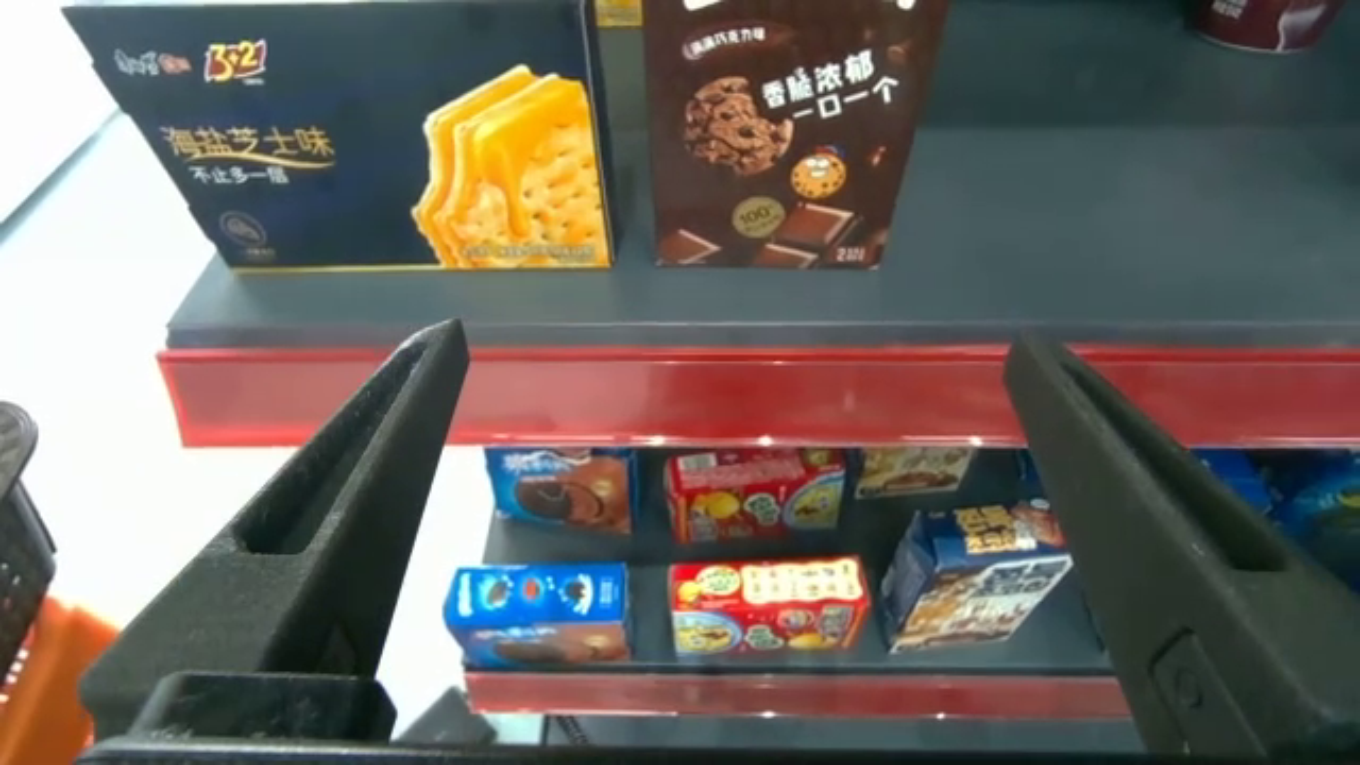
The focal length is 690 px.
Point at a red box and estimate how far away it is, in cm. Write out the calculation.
Position in the image: (744, 491)
Edge pixels: (668, 498), (842, 487)
Size in pixels = √((842 - 668)² + (498 - 487)²) = 174 px
Actual size ≈ 15.4 cm
Distance from the camera = focal length · actual size / size in pixels = 690 · 15.4 / 174 = 61.1 cm
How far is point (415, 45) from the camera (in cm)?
22.9
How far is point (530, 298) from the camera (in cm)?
27.9
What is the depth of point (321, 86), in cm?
23.9
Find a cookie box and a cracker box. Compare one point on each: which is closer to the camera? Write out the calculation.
Cookie box: at (532, 615), depth ≈ 53.3 cm
Cracker box: at (375, 130), depth ≈ 25.1 cm
Comparison: 25.1 < 53.3
Closer: cracker box
